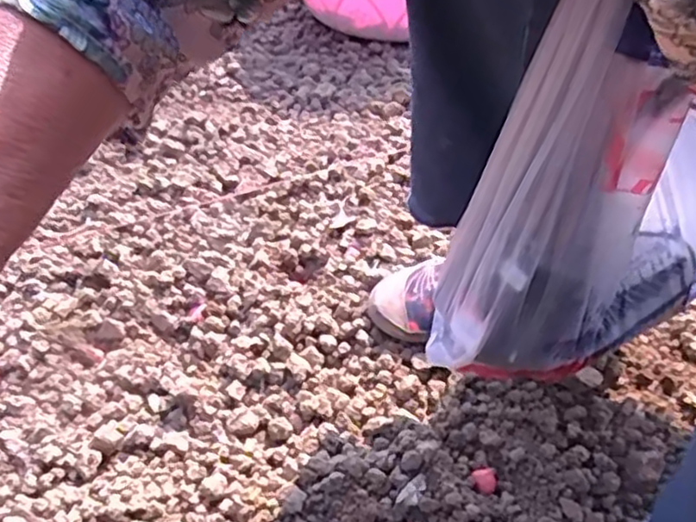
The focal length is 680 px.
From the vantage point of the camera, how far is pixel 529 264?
1.325 feet

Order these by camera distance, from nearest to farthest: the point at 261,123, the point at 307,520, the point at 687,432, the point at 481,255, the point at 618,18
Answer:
the point at 618,18, the point at 481,255, the point at 307,520, the point at 687,432, the point at 261,123

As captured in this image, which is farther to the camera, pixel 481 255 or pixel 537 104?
pixel 481 255

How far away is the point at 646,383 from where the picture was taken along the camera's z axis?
1.883ft

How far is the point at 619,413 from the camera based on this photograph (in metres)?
0.543

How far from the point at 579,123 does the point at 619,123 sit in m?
0.027

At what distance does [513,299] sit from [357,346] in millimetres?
199

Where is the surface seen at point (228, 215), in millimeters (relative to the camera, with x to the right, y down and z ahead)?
(-124, -47, 711)

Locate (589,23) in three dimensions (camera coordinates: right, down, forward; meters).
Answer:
(0.120, -0.118, 0.338)

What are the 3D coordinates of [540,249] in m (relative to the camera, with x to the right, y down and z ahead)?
(0.112, -0.007, 0.401)

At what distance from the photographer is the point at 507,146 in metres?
0.395

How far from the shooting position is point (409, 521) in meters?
0.491

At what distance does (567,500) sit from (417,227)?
0.955ft

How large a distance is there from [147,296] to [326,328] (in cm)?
16.6

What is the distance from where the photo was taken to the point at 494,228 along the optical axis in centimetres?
41.0

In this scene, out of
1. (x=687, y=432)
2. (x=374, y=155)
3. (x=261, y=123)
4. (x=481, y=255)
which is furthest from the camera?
(x=261, y=123)

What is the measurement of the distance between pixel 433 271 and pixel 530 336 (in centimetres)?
18.9

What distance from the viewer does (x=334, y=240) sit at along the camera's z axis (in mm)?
677

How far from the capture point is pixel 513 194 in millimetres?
395

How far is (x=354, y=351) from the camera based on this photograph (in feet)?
1.909

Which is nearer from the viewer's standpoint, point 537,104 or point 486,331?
point 537,104

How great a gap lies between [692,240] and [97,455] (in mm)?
460

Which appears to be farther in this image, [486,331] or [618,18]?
[486,331]
